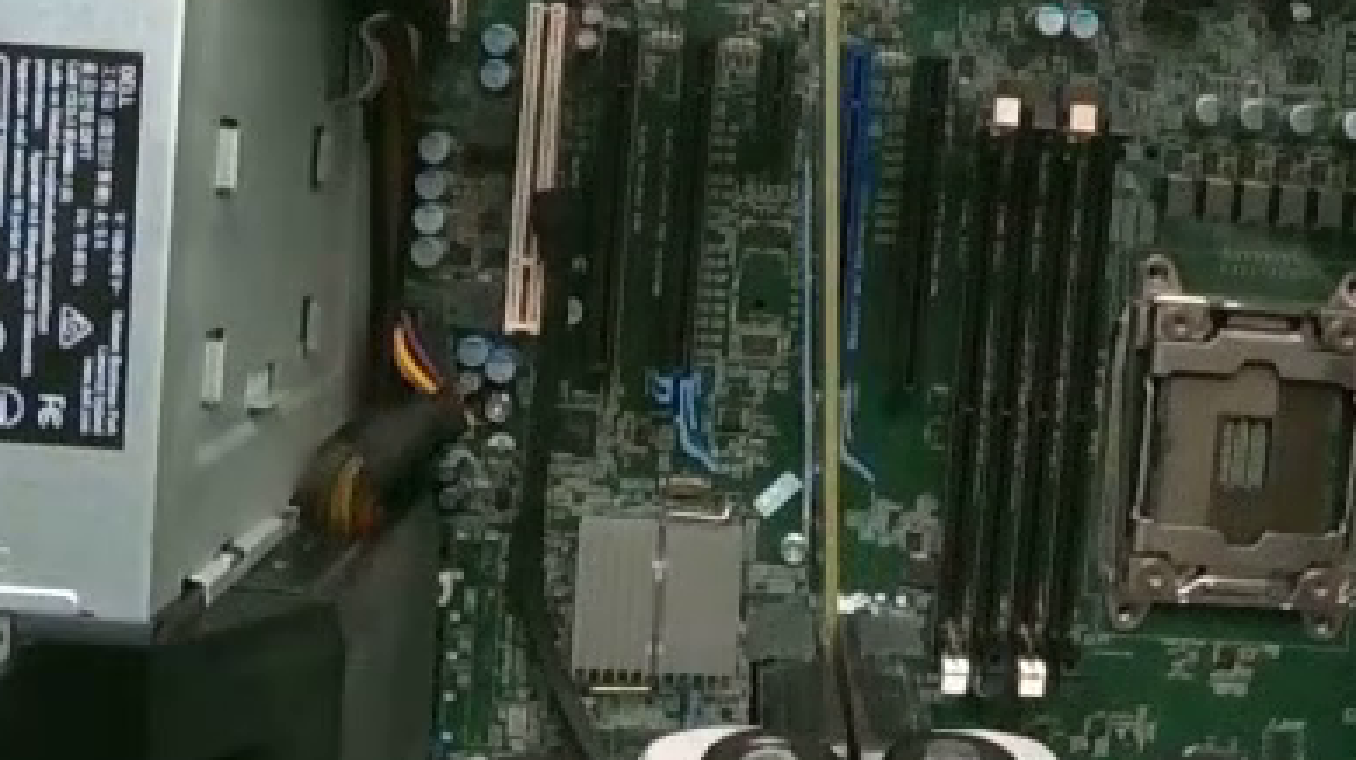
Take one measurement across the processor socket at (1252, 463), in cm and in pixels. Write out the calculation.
Physical size: about 8.2 cm
Endpoints: (1244, 605), (1262, 305)
Size in pixels = sqrt((1262 - 1244)^2 + (605 - 305)^2) = 301 px
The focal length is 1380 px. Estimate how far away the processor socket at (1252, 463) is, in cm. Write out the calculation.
Depth = focal length * physical size / size in pixels = 1380 * 8.2 / 301 = 37.6 cm
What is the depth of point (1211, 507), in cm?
37.4
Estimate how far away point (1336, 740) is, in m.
0.381
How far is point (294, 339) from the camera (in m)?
0.300
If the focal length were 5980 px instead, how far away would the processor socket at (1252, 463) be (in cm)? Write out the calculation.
Depth = focal length * physical size / size in pixels = 5980 * 8.2 / 301 = 162.9 cm
